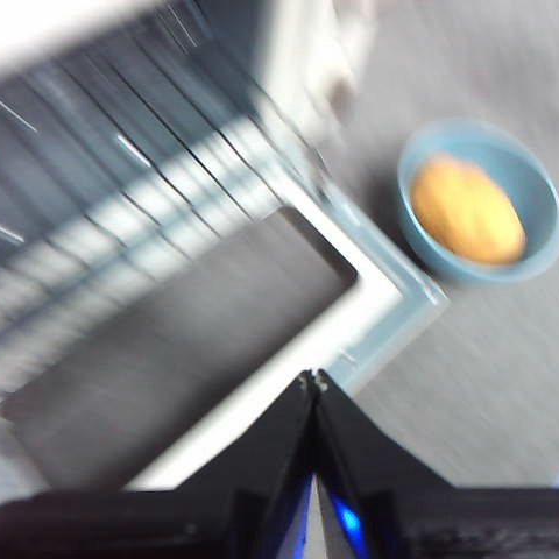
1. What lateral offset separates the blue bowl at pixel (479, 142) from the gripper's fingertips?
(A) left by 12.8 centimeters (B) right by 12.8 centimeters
B
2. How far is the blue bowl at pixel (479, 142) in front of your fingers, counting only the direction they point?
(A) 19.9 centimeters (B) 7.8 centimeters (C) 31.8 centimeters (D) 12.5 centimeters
C
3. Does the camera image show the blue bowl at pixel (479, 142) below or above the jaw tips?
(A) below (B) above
B
